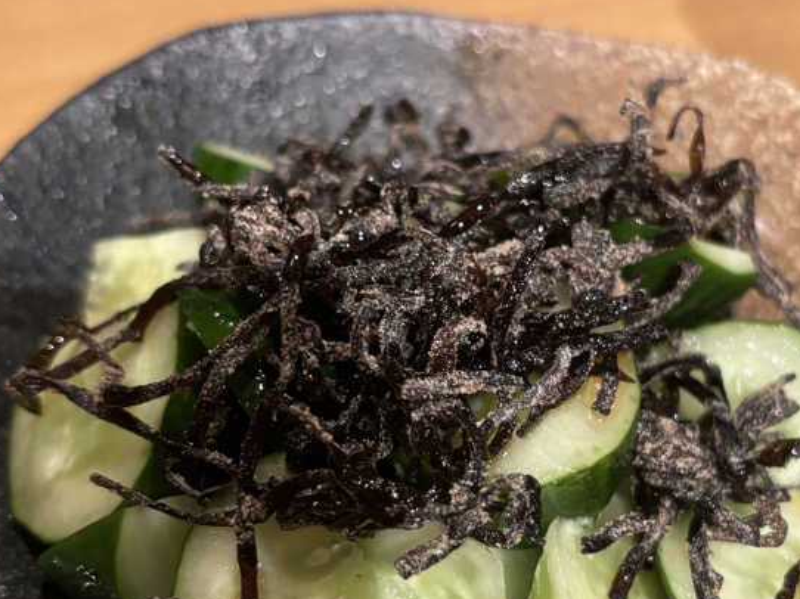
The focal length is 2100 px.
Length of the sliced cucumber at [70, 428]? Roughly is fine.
4 cm
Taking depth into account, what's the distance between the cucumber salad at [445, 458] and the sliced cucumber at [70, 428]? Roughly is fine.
5 cm
